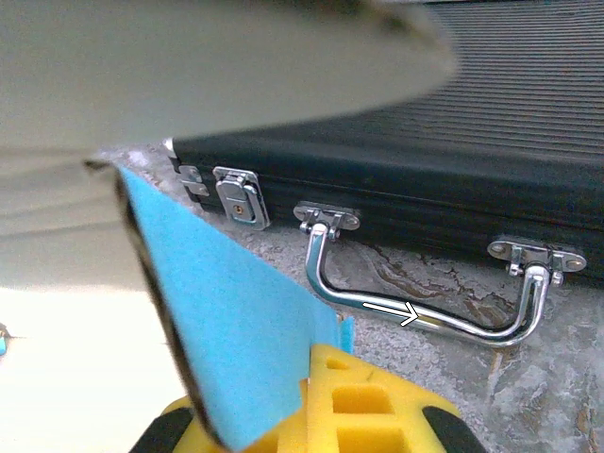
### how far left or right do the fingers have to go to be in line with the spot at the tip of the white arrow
5 cm right.

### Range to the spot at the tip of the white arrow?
16 cm.

